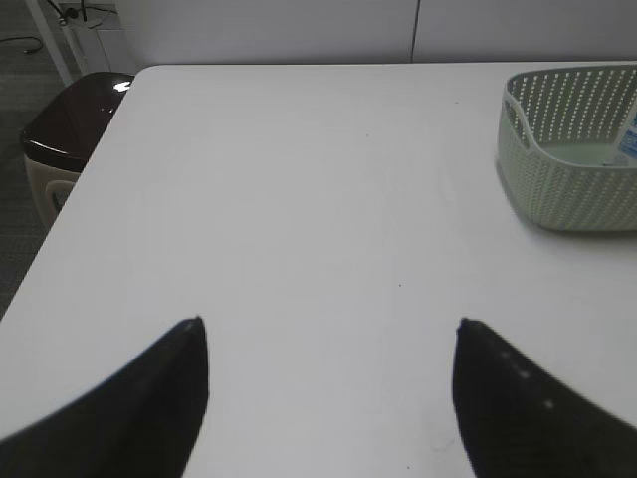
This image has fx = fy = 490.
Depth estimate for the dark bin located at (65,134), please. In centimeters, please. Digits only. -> 87.6
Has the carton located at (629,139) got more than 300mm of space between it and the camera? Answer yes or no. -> Yes
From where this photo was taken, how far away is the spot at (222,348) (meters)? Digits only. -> 0.394
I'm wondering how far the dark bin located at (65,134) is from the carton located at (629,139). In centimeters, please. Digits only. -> 85.8
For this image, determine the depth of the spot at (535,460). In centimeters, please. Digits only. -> 7.7
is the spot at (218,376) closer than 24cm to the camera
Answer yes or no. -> No
